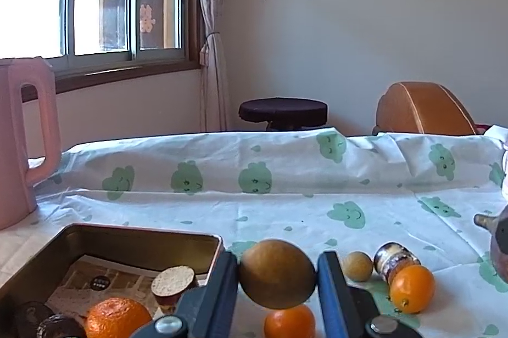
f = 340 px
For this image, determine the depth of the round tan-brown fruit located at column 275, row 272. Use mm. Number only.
111
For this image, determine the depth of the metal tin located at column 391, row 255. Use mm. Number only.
261
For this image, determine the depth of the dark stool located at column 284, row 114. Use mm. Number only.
2102
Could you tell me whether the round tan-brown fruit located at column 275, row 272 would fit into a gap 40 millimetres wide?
Yep
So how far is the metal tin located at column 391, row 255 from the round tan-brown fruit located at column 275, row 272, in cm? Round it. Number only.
18
